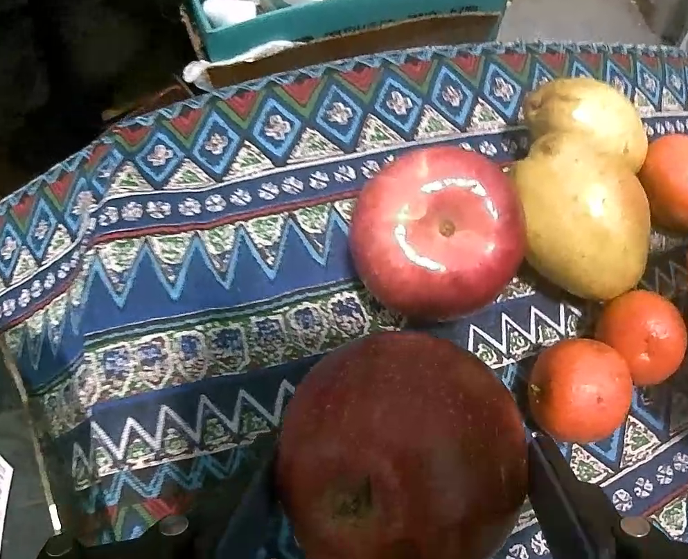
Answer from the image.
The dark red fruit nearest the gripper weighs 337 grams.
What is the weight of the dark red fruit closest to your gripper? It weighs 337 grams.
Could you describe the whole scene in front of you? A surface is covered with a blue cloth patterned with diamonds, zigzags and floral bands. Several fruits lie on its right side, and a dark red one is at the bottom between the gripper's jaws. Behind the cloth is a teal box with something white in it.
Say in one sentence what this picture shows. Red, yellow and orange fruits are on a patterned blue cloth, with a dark red one close to the camera between the gripper's jaws.
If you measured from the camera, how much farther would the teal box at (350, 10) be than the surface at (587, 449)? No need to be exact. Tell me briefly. It's 20 centimeters deeper.
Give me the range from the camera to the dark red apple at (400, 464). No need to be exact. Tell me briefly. 8 centimeters.
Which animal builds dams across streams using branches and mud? The beaver.
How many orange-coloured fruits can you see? Three orange fruits.
